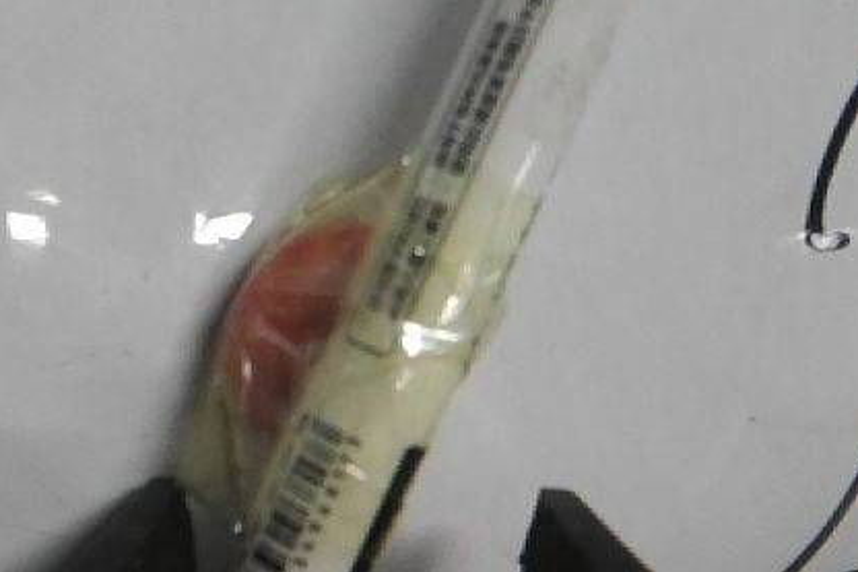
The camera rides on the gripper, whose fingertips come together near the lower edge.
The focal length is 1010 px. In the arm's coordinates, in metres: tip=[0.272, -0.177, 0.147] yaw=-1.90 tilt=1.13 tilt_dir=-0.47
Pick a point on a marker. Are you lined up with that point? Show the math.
Marker: at (421, 269)
Where the gripper would land, going straight down: (355, 558)
Offset right in the picture ≈ -0.005 m (measured in the arm's xy plane; from this camera angle, the point appears right of the landing spot)
Offset up in the picture ≈ 0.013 m
Picture right, in the arm's axes = (cos(yaw), sin(yaw)) = (cos(-1.90), sin(-1.90)) = (-0.323, -0.946)
Picture up, in the arm's axes = (-sin(yaw), cos(yaw)) = (0.946, -0.323)
Move = offset right · picture right + offset up · picture up = -0.005 · (-0.323, -0.946) + 0.013 · (0.946, -0.323) = (0.014, 0.001) m
New position = tip + move = (0.272, -0.177) + (0.014, 0.001) = (0.286, -0.176) m
Length of the move = √(0.014² + 0.001²) = 0.014 m
Lined up (within 0.02 m)? 0.014 < 0.02, so yes
